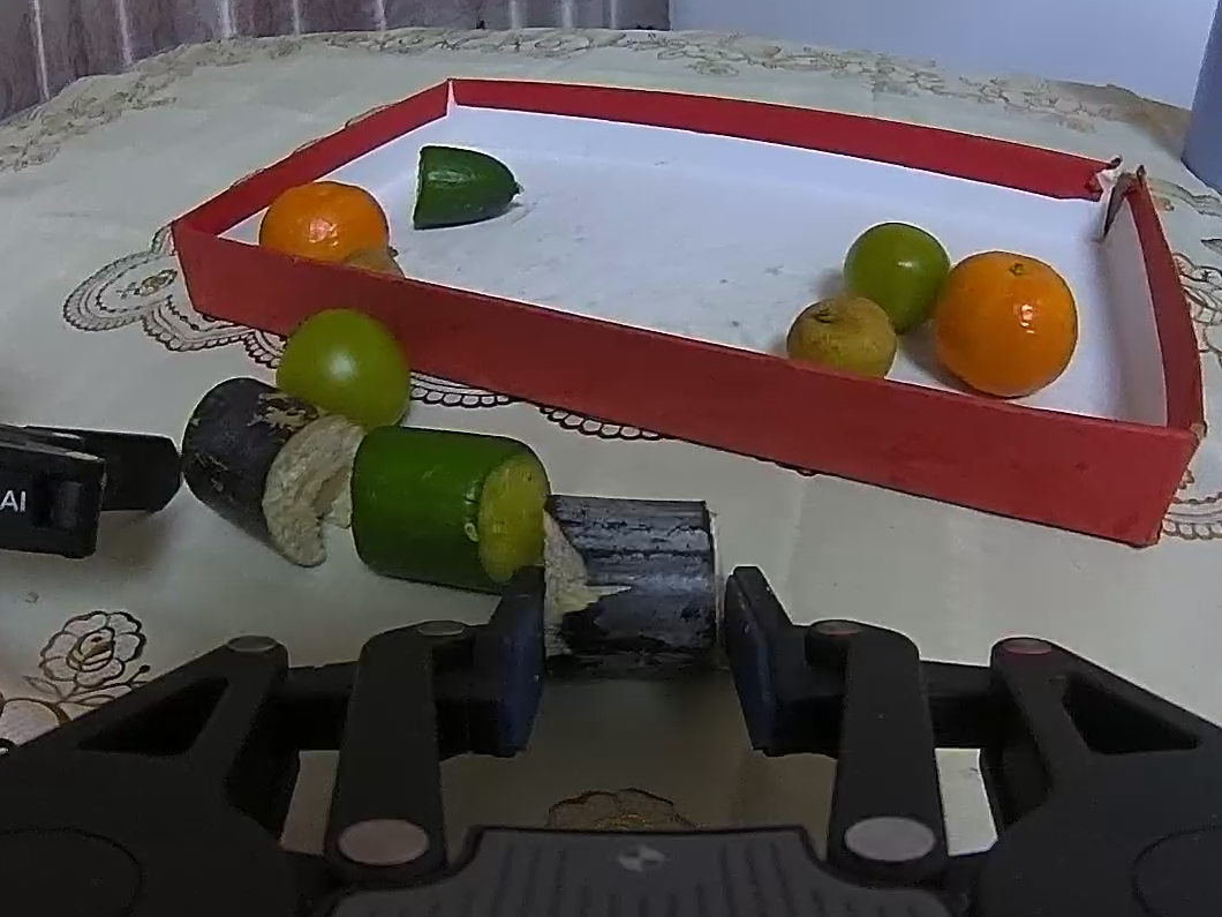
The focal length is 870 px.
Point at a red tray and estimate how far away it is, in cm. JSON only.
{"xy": [668, 235], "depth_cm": 31.6}
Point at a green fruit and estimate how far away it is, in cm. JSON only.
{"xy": [341, 360], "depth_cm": 20.5}
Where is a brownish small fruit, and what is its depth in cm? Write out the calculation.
Pixel: (847, 335)
Edge pixels: (796, 320), (896, 345)
Apparent size = √((896 - 796)² + (345 - 320)²) = 103 px
True size ≈ 2.8 cm
Distance = focal length × true size / apparent size = 870 × 2.8 / 103 = 23.7 cm
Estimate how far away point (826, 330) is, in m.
0.223
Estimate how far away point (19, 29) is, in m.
0.665
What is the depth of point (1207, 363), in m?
0.254
